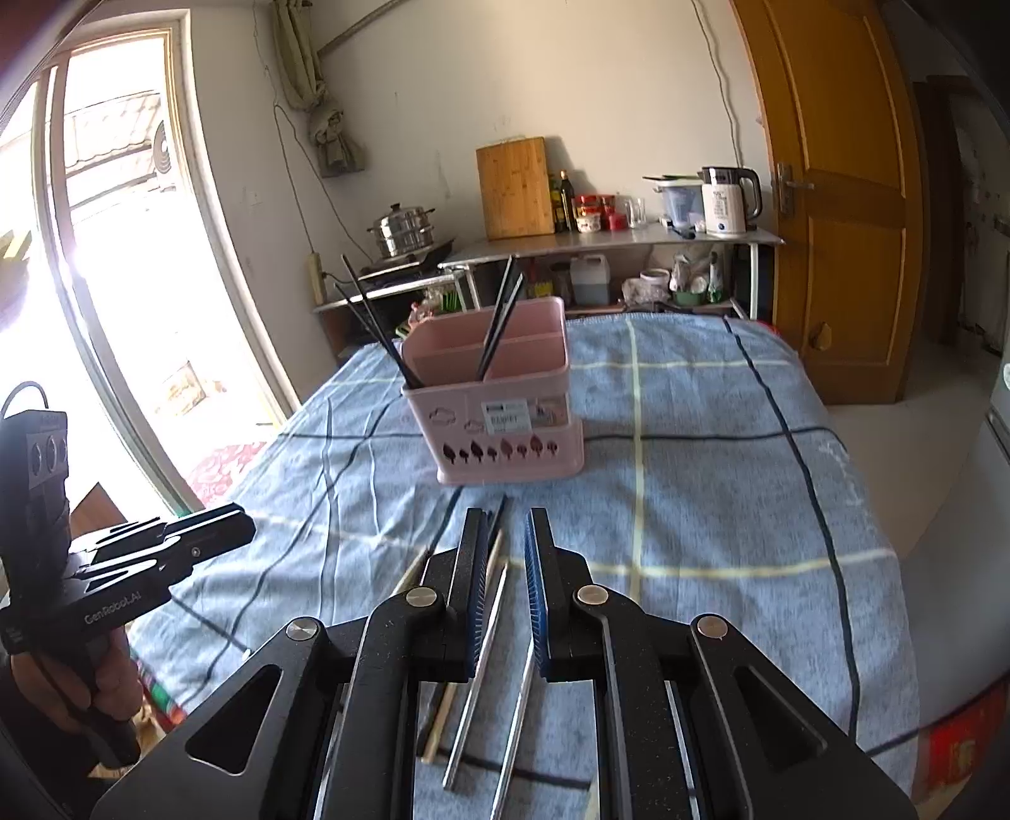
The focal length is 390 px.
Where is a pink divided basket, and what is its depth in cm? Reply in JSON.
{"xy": [510, 425], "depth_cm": 33.5}
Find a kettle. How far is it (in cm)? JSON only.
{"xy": [724, 197], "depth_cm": 90.3}
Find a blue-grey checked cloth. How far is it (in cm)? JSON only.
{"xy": [717, 494], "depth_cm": 28.6}
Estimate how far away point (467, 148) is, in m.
1.402
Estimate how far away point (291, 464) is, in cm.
47.5
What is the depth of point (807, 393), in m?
0.354
